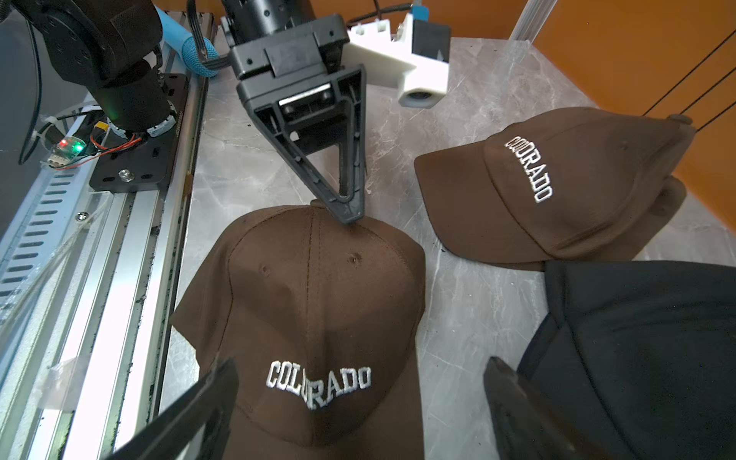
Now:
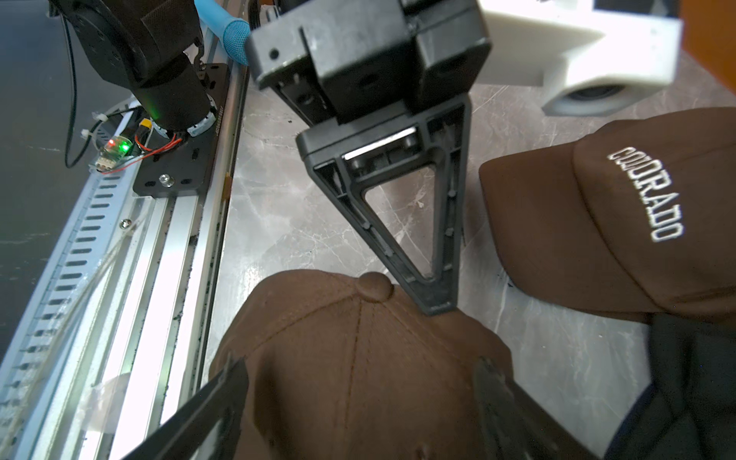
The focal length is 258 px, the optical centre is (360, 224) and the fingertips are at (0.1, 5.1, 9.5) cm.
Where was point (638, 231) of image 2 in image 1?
[526, 196]
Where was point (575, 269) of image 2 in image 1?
[489, 231]
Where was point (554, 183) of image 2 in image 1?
[470, 167]
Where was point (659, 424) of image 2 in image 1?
[549, 335]
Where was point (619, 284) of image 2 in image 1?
[520, 240]
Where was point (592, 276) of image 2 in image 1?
[501, 236]
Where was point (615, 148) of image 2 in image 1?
[509, 139]
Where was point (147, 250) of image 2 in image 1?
[106, 242]
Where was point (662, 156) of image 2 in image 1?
[534, 139]
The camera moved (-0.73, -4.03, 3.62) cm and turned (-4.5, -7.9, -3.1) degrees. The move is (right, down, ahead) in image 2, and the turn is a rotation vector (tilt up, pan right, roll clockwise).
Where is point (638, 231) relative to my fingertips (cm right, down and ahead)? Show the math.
In image 1: (526, 196)
Lens distortion: small
Without the rotation = (526, 196) rotated by (4.5, 7.9, 3.1) degrees = (586, 182)
Disparity in x = 586 − 638 = -52 px
Pixels from centre = 586 − 360 = 226 px
Depth = (focal length × move right − pixels from centre × move ahead) / disparity = (258 × (-0.73) − 226 × 3.62) / (-52) = (-188.34 − 818.12) / (-52) = -1006.46 / (-52) = 19.4 cm
Right of the camera = (x − centre x) × depth / focal length = (638 − 360) × 19.4 / 258 = 20.9 cm
Down from the camera = (y − centre y) × depth / focal length = (231 − 224) × 19.4 / 258 = 0.5 cm
From the fingertips = (right, down, depth) − fingertips = (20.9, 0.5, 19.4) − (0.1, 5.1, 9.5) = (20.8, -4.6, 9.9) cm
Would the fingertips close on that exact spot? no
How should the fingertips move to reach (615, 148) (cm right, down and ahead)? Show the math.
In image 1: (509, 139)
Lens distortion: small
Without the rotation = (509, 139) rotated by (4.5, 7.9, 3.1) degrees = (572, 116)
Disparity in x = 572 − 615 = -43 px
Pixels from centre = 572 − 360 = 212 px
Depth = (focal length × move right − pixels from centre × move ahead) / disparity = (258 × (-0.73) − 212 × 3.62) / (-43) = (-188.34 − 767.44) / (-43) = -955.78 / (-43) = 22.2 cm
Right of the camera ≈ 22.0 cm
Down from the camera ≈ -6.1 cm
From the fingertips = (right, down, depth) − fingertips = (22.0, -6.1, 22.2) − (0.1, 5.1, 9.5) = (21.9, -11.2, 12.7) cm
Would the fingertips close on that exact spot? no
